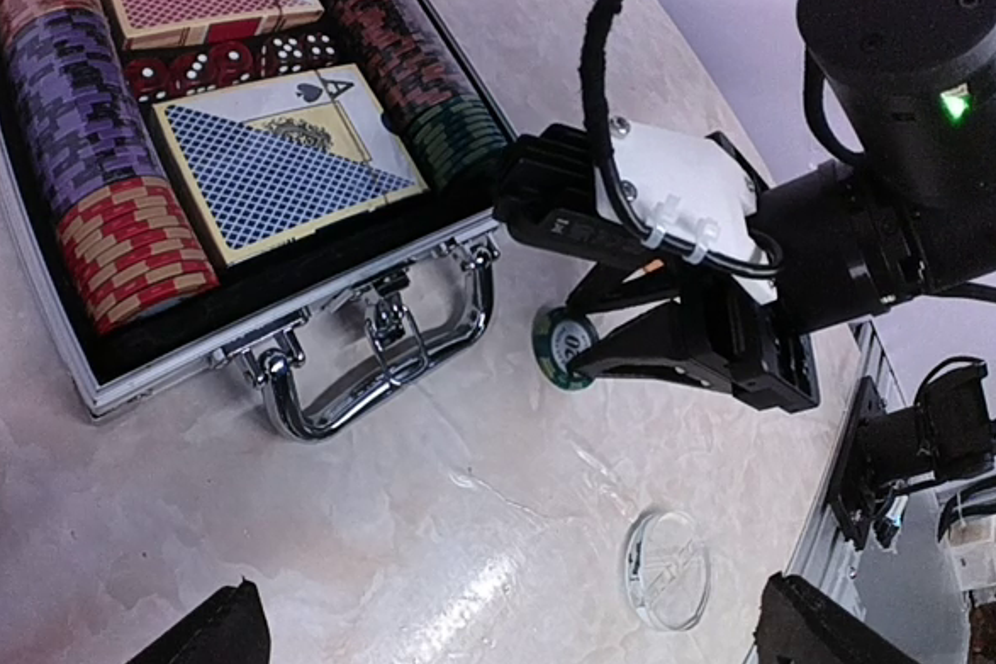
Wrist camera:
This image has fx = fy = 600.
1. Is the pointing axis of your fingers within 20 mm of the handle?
no
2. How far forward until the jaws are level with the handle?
127 mm
